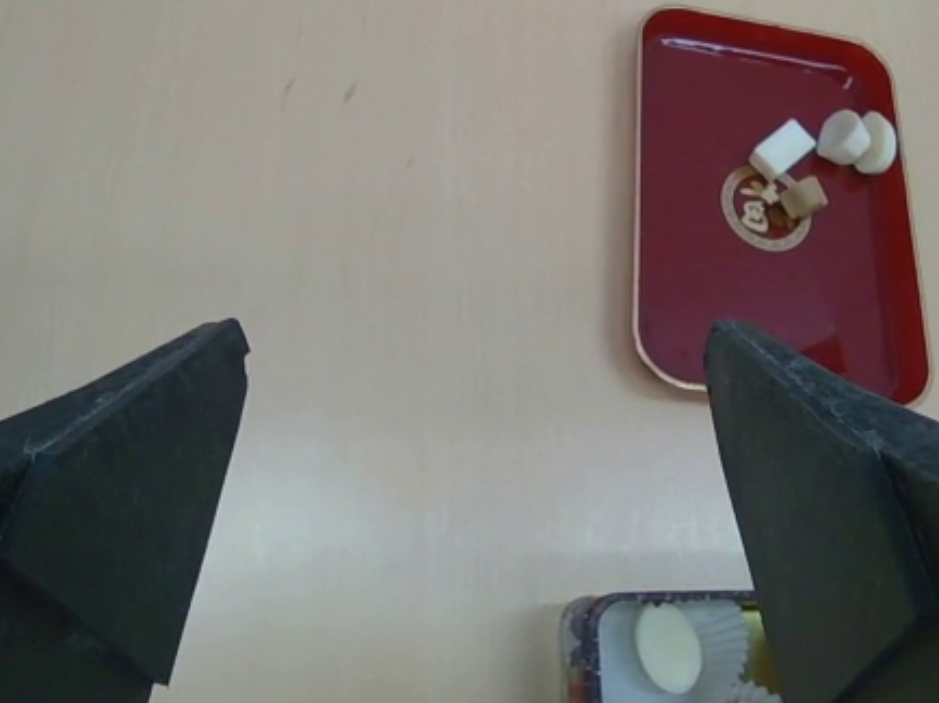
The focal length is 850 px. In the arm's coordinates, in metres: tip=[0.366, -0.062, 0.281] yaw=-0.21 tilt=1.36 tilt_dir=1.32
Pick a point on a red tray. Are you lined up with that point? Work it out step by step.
Red tray: pixel (827, 282)
Where the gripper would land, going straight down: (392, 540)
Gap right in the picture ≈ 0.237 m
Gap up in the picture ≈ 0.143 m
Picture right, in the arm's axes = (cos(yaw), sin(yaw)) = (cos(-0.21), sin(-0.21)) = (0.978, -0.208)
Picture up, in the arm's axes = (-sin(yaw), cos(yaw)) = (0.208, 0.978)
Move = gap right × picture right + gap up × picture up = 0.237 × (0.978, -0.208) + 0.143 × (0.208, 0.978) = (0.262, 0.091) m
New position = tip + move = (0.366, -0.062) + (0.262, 0.091) = (0.628, 0.029) m
Length of the move = √(0.262² + 0.091²) = 0.277 m
Lined up (within 0.02 m)? 0.277 ≥ 0.02, so no
